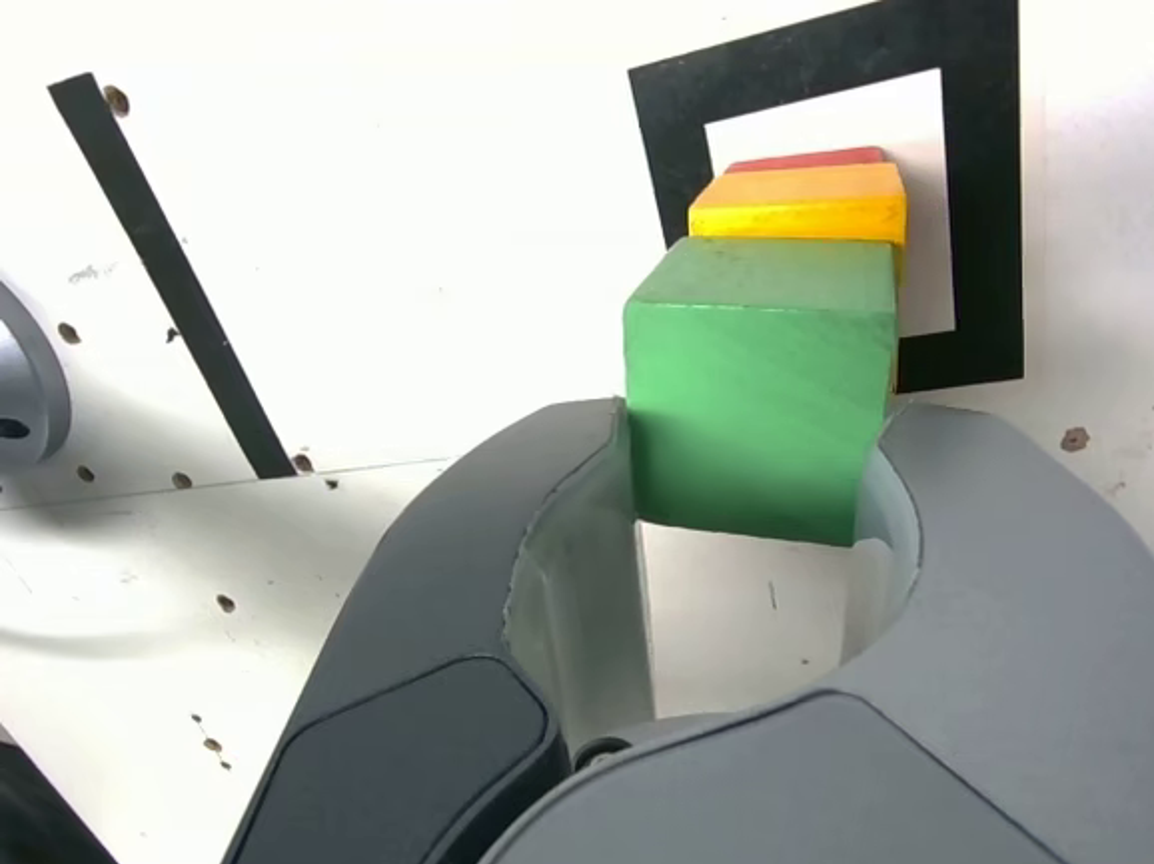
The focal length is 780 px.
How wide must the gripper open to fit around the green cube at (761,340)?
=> about 3.6 cm
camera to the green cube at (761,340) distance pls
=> about 10.5 cm
